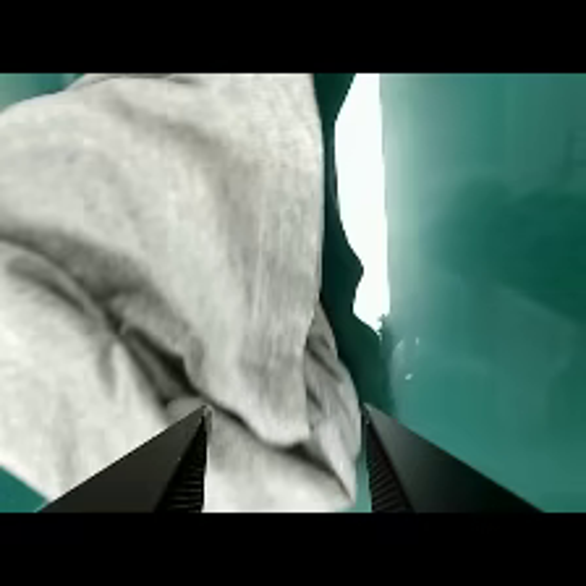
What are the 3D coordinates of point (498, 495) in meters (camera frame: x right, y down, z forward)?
(0.053, 0.037, 0.131)

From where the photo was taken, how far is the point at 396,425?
176 mm

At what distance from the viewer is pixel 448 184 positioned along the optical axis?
8.60 inches

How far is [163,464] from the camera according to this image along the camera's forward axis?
15.2 cm

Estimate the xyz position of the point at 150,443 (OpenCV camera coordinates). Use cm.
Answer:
(-2.9, 3.2, 16.5)

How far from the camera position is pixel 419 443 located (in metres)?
0.161

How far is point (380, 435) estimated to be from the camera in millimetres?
169

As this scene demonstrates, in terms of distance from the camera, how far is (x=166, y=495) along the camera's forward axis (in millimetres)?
147

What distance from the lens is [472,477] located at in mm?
139

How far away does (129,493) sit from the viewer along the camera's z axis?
135mm

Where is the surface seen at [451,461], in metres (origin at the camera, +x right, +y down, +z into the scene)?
(0.049, 0.034, 0.149)

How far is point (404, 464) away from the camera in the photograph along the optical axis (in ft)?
0.495

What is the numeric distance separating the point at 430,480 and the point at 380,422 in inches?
1.54
